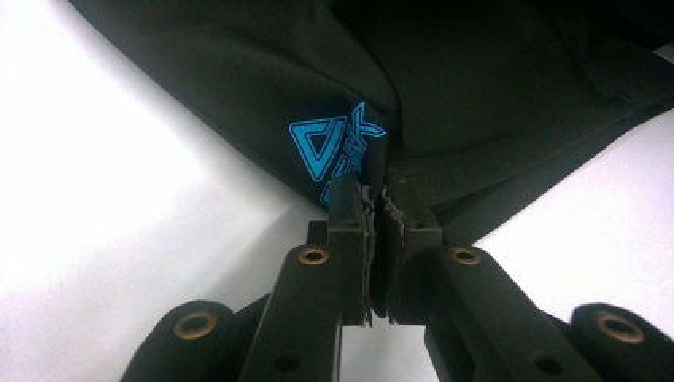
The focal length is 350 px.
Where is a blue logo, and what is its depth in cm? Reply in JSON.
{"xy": [328, 139], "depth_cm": 11.5}
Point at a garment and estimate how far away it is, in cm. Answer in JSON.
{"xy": [461, 96], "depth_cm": 15.0}
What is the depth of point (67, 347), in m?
0.102
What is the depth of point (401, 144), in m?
0.128
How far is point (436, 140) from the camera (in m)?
0.132
